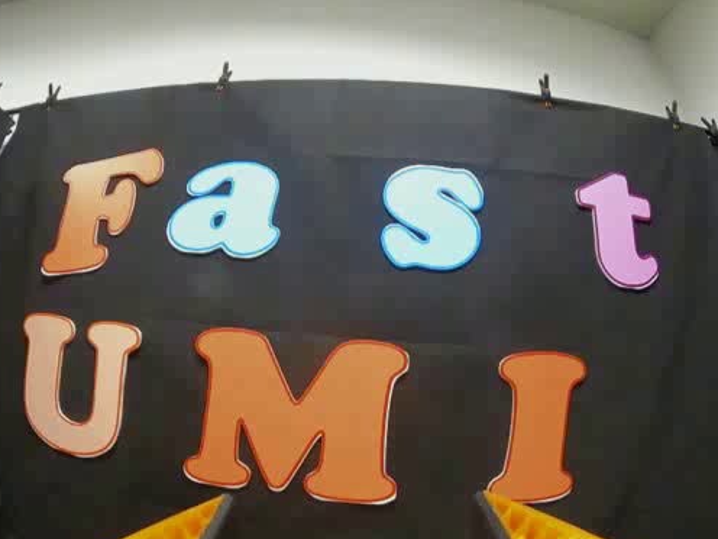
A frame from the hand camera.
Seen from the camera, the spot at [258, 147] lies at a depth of 96.7 cm.
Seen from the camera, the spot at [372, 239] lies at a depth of 85.7 cm.
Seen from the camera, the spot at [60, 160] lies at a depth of 99.7 cm.
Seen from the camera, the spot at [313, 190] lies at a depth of 90.8 cm.
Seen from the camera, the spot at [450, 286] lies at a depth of 81.5 cm.
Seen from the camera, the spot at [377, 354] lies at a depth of 76.9 cm.
